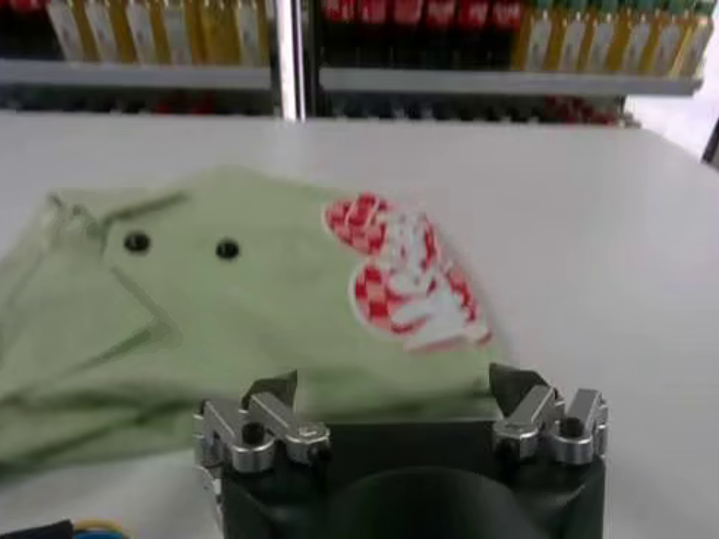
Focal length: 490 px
camera depth of the spot at pixel 422,54	1.061 meters.
the spot at pixel 158,279/the spot at pixel 684,107 closer to camera	The spot at pixel 158,279.
nearer item, the spot at pixel 242,295 vs the spot at pixel 103,50	The spot at pixel 242,295.
the spot at pixel 596,139 distance from viewpoint	0.562 meters.
3D distance between the spot at pixel 138,211 and the spot at pixel 596,139	0.506 meters.
the spot at pixel 138,211 z-depth	0.296 meters.
